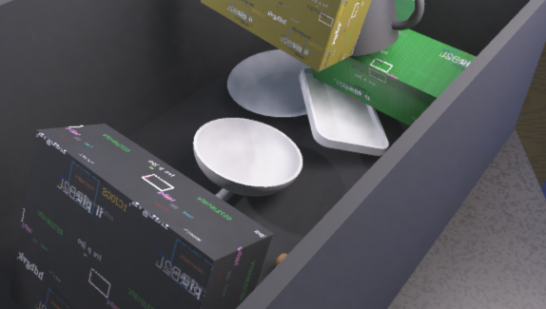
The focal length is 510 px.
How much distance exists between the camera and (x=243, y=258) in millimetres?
352

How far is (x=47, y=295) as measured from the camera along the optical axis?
440 mm

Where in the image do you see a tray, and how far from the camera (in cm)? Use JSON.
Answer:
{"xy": [341, 118], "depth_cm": 63.0}

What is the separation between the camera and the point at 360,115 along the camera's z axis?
64.8cm

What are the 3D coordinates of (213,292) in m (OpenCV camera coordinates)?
(-0.038, 0.090, 0.340)

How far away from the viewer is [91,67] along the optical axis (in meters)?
0.583

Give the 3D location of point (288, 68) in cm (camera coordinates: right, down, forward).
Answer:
(2.4, -12.8, 75.8)

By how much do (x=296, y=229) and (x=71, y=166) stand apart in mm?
243

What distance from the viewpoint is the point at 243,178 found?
57.4 cm

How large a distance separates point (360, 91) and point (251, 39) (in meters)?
0.224

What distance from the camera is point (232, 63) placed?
30.16 inches

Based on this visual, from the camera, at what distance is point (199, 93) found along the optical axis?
0.731m

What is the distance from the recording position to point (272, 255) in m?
0.528

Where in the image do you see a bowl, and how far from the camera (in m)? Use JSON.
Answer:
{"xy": [246, 156], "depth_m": 0.608}

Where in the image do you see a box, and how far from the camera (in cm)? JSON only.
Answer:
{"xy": [127, 250], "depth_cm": 37.0}
